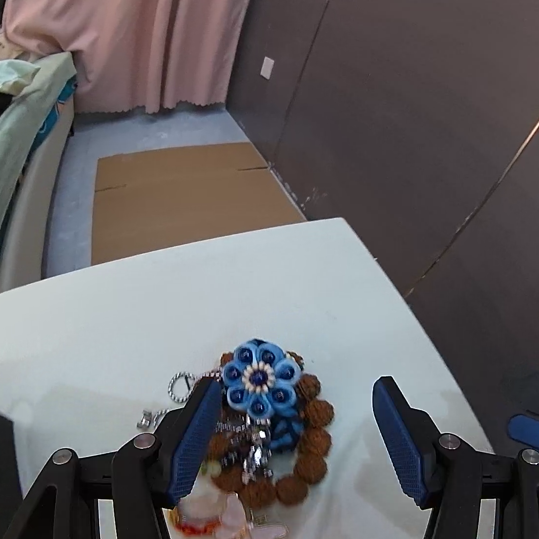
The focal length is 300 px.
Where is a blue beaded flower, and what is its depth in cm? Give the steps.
Location: (261, 377)
Opposite edges: (261, 340), (261, 419)
Size in pixels = 419 - 340 = 79 px
True size ≈ 3.9 cm
Distance = focal length · true size / size in pixels = 300 · 3.9 / 79 = 14.8 cm
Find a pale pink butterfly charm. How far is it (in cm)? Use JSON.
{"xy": [250, 537], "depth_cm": 12.6}
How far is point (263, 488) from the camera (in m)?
0.133
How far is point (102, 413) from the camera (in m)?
0.144
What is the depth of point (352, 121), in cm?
68.4
